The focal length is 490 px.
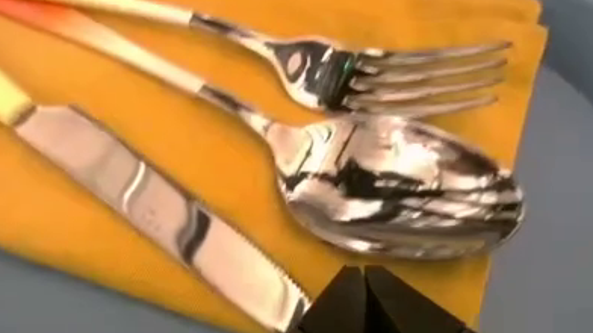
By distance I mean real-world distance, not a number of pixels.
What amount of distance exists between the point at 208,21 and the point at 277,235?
2.78 inches

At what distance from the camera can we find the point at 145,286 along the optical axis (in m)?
0.120

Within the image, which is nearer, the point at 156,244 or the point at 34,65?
the point at 156,244

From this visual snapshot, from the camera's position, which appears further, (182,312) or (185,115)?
(185,115)

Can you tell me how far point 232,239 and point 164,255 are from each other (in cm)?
1.8

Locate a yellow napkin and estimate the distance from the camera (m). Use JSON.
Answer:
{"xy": [218, 2], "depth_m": 0.159}

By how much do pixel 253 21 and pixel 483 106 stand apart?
2.90 inches

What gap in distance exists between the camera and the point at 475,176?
11.7cm

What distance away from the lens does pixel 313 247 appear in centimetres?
12.1

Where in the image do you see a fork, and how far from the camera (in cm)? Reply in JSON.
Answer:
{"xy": [325, 70], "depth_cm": 14.1}

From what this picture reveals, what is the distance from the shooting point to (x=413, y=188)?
0.117 m

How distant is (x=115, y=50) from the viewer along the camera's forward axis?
149 mm

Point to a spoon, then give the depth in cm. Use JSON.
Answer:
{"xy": [401, 191], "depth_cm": 11.7}

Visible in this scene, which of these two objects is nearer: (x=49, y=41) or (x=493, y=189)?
(x=493, y=189)

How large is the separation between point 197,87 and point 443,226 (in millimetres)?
78

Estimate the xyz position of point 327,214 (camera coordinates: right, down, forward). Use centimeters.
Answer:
(0.8, 1.2, 11.8)

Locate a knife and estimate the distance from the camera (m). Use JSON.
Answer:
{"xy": [142, 214], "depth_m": 0.123}

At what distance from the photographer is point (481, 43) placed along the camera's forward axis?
14.2 cm

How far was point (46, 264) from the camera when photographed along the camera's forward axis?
124 mm

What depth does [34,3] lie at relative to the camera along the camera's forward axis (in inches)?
6.26

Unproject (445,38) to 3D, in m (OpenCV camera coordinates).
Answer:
(0.045, -0.038, 0.148)
